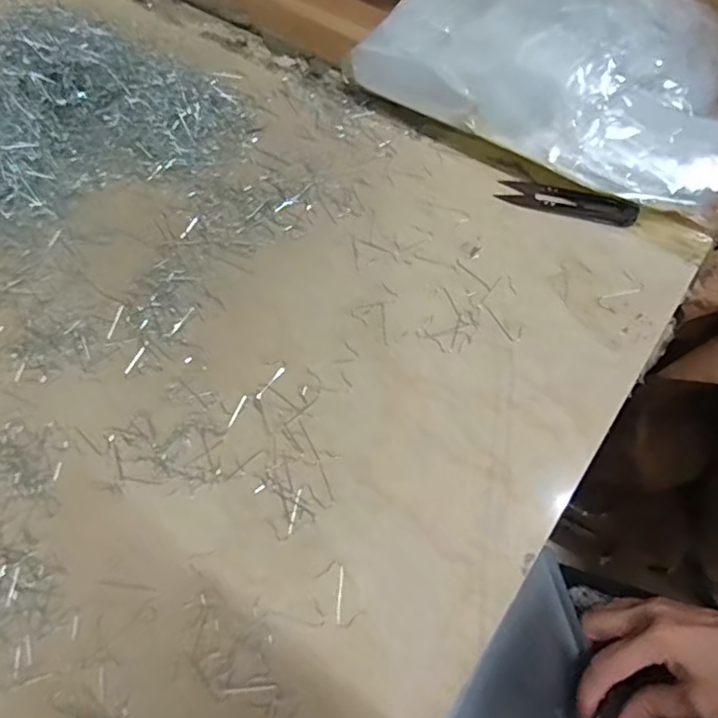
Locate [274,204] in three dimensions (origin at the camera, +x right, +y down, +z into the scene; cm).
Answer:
(-6.7, -12.4, 46.4)

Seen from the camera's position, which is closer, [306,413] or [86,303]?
[306,413]

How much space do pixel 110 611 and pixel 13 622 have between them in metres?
0.055

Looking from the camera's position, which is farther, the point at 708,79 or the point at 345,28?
the point at 345,28

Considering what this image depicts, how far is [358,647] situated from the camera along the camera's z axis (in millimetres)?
331

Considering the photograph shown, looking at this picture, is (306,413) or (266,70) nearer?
(306,413)

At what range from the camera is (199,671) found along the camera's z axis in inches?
13.14

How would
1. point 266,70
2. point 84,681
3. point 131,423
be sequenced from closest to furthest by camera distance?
point 84,681, point 131,423, point 266,70

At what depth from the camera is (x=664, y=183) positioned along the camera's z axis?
1.332 ft

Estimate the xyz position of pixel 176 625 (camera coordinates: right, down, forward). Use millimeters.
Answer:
(-102, 149, 345)

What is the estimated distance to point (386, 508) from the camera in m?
0.361

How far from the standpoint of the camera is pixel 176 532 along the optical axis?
0.365 m

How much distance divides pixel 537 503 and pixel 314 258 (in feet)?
0.756

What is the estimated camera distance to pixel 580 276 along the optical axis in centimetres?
41.7

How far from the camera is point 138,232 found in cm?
46.4

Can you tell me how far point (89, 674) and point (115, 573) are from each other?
0.169 ft

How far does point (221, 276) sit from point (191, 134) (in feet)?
0.443

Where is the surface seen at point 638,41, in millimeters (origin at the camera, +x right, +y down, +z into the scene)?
(209, -238, 422)

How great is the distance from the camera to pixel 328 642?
1.092 feet

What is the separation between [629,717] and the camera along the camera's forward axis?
38.3 centimetres

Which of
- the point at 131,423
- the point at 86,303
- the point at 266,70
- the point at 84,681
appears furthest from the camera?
the point at 266,70

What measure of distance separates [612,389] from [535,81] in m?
0.236

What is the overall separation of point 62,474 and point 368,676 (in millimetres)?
225
